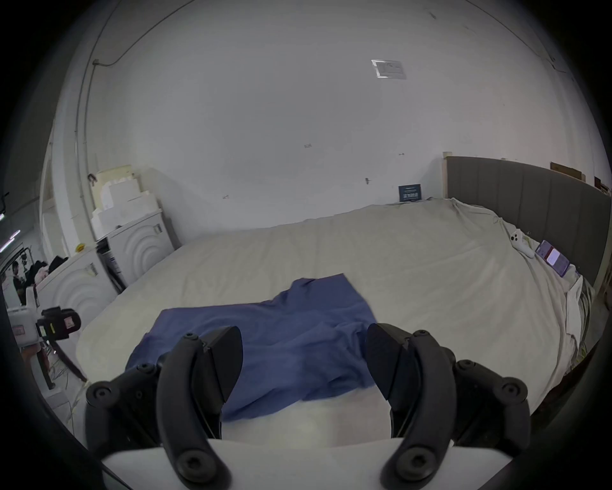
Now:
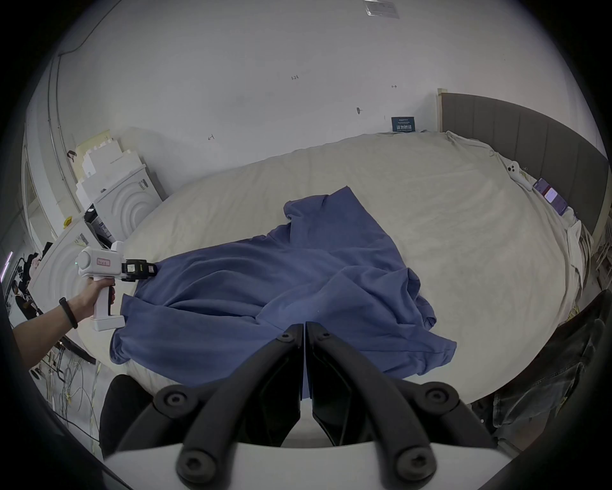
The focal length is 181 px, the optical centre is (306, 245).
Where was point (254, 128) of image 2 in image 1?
[267, 194]
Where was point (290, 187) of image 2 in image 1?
[297, 271]
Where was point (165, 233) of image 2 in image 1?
[174, 293]
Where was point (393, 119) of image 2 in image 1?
[400, 188]
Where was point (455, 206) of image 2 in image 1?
[452, 299]
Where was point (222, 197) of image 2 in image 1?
[232, 268]
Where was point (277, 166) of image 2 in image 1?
[286, 239]
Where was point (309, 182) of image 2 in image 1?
[316, 268]
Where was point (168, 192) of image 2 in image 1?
[181, 240]
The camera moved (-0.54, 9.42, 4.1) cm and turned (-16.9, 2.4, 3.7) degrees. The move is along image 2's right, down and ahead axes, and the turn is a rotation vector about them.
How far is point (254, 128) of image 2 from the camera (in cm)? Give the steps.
In image 1: (267, 194)
Lens distortion: too large to triangulate
Depth by eye ≈ 97.9 cm
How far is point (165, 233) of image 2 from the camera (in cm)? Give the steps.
In image 1: (174, 293)
Lens distortion: too large to triangulate
Depth by eye ≈ 54.8 cm
